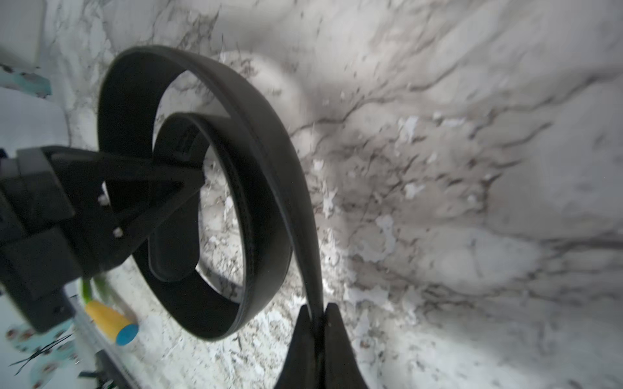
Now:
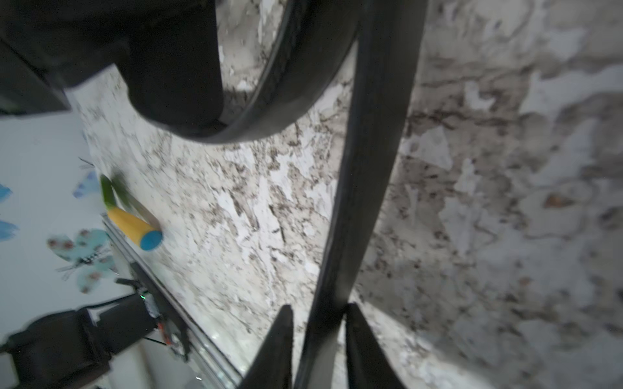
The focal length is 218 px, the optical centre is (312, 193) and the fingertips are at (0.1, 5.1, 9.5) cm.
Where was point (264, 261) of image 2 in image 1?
[226, 362]
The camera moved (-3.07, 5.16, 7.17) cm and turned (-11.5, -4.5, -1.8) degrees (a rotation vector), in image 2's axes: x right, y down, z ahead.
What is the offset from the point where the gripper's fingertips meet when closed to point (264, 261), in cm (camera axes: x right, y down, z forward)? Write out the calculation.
Same point in image 1: (226, 362)
Lens distortion: small, but non-square pixels can throw off triangulation
Estimated depth: about 15.1 cm
Right of the camera: about -3.4 cm
Down from the camera: about 4.4 cm
From the fingertips = (right, down, depth) - fingertips = (-3.4, 4.4, 15.1) - (0.1, 5.1, 9.5) = (-3.5, -0.7, 5.6) cm
Is that point where the fingertips would close? no
